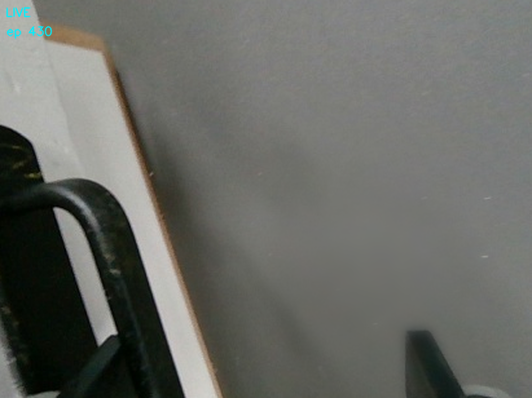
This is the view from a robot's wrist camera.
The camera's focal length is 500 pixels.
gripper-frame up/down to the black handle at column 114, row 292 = up by 37 millimetres
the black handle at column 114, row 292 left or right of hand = left
